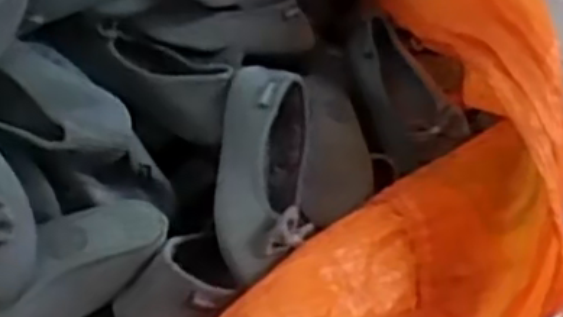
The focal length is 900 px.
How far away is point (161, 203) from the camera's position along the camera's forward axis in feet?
2.821

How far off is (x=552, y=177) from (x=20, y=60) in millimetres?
503

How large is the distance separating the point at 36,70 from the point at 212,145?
19.0cm

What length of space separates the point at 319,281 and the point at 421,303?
0.447 feet

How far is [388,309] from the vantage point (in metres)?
0.808

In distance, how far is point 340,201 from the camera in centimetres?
96.2

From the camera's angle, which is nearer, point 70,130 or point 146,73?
point 70,130

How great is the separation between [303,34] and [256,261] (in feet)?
1.189

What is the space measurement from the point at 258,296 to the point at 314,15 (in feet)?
1.741

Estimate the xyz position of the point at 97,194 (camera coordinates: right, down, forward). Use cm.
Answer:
(-17.8, 3.5, 87.3)

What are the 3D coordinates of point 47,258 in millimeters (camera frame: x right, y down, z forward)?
(-209, 89, 800)

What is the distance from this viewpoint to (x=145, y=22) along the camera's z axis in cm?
97.9

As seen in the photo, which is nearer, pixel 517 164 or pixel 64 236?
pixel 64 236

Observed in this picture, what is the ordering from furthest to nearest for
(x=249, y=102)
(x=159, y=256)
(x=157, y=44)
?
(x=157, y=44)
(x=249, y=102)
(x=159, y=256)

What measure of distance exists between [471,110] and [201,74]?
12.68 inches

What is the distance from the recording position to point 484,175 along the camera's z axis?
956 millimetres

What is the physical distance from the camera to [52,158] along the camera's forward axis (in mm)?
865

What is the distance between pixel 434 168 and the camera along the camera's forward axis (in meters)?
0.955

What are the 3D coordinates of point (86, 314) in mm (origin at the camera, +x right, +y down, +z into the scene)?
(-174, 140, 804)

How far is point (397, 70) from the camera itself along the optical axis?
3.515ft

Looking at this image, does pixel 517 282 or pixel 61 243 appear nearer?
pixel 61 243

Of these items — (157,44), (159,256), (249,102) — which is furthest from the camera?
(157,44)

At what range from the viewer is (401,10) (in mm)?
1068
